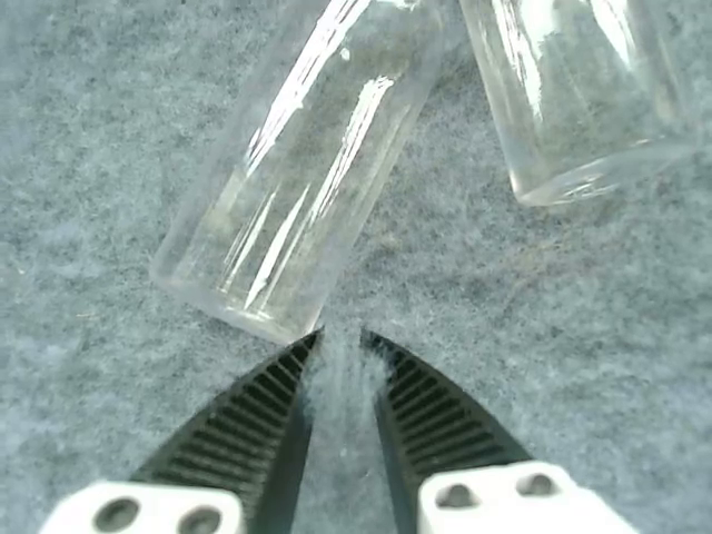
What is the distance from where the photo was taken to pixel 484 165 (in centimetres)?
14.6

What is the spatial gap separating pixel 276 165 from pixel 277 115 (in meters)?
0.016

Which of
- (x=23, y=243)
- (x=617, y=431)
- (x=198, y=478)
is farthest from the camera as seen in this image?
(x=23, y=243)

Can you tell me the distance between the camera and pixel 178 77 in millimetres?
161

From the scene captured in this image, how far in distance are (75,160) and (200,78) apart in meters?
0.048

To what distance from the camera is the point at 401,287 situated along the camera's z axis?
14.4cm

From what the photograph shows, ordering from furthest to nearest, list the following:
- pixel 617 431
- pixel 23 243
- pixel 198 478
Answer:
pixel 23 243, pixel 617 431, pixel 198 478

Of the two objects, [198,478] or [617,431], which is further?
[617,431]

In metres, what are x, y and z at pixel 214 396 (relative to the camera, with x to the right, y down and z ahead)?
(-0.041, 0.038, 0.145)

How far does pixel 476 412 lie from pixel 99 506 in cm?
6.6

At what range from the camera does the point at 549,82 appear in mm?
146

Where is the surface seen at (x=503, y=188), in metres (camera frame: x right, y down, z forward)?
(0.043, -0.022, 0.145)

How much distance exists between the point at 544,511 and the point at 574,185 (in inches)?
3.83

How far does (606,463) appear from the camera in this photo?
131 millimetres

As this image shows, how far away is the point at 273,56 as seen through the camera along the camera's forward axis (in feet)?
0.519

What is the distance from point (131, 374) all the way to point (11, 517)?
0.180 feet

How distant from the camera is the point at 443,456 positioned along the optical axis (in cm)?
8.9

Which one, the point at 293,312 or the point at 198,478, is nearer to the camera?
the point at 198,478

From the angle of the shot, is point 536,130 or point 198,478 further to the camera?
point 536,130

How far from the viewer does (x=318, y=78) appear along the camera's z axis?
0.510 ft

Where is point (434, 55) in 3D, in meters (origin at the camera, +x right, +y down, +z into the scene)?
(0.024, -0.064, 0.153)

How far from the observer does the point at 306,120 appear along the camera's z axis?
154 millimetres

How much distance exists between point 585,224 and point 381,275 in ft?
0.193
